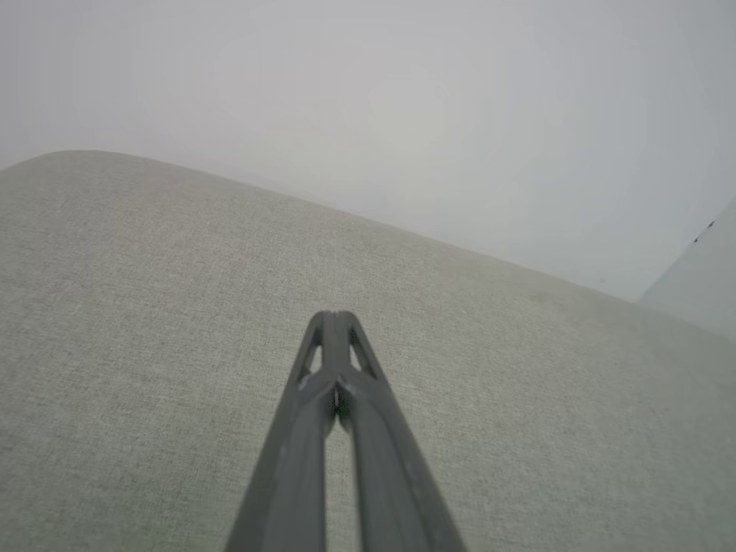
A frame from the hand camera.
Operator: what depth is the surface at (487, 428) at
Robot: 25.3 cm
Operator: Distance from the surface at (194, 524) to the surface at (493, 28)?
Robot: 59.8 cm
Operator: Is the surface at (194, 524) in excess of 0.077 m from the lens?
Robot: yes
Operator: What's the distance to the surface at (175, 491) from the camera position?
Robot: 16.8 cm
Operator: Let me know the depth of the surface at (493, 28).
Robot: 49.0 cm
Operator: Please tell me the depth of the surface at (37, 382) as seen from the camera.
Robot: 17.7 cm
